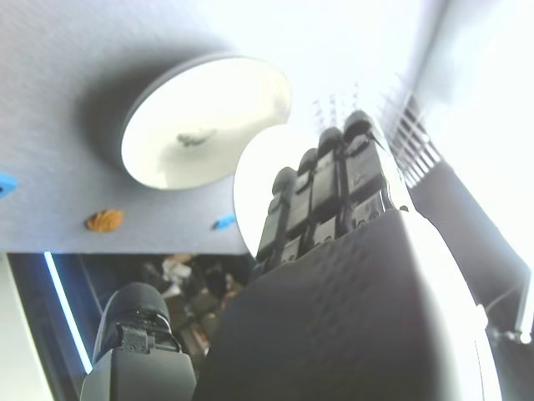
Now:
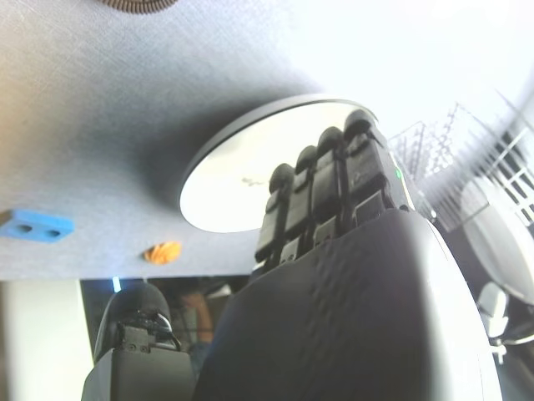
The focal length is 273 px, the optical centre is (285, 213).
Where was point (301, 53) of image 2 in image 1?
[219, 18]
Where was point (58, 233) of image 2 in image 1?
[1, 190]
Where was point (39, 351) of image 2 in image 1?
out of view
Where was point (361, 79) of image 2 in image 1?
[273, 46]
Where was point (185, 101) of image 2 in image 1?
[120, 55]
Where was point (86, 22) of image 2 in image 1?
out of view
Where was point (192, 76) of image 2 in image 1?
[126, 32]
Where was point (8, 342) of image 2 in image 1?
out of view
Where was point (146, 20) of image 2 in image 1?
out of view
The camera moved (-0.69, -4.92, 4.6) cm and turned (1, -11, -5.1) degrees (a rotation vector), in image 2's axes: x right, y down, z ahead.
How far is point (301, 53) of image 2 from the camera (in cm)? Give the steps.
Same point in image 1: (219, 18)
Lens distortion: small
With the camera's turn undone = (219, 18) rotated by (-1, 11, 5.1) degrees = (290, 26)
Disparity in y = 26 - 53 = -27 px
Pixels from centre = 26 - 213 = -187 px
Depth = (focal length × move down - pixels from centre × move ahead) / disparity = (273 × (-4.92) - (-187) × 4.6) / (-27) = (-1343.16 - (-860.2)) / (-27) = -482.96 / (-27) = 17.9 cm
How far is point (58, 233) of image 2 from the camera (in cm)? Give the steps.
Same point in image 1: (1, 190)
Lens distortion: too large to triangulate
Estimated depth ≈ 21.3 cm
